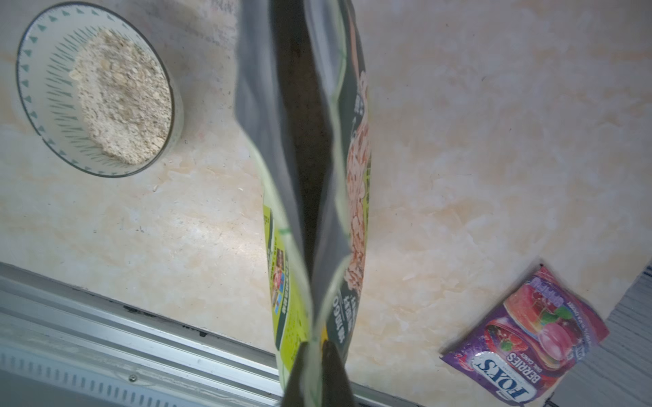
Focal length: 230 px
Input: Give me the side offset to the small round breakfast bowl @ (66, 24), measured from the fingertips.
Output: 0.193 m to the left
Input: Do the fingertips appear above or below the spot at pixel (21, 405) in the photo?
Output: Above
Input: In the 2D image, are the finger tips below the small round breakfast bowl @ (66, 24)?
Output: Yes
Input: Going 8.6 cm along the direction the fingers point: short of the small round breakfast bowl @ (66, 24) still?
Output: Yes
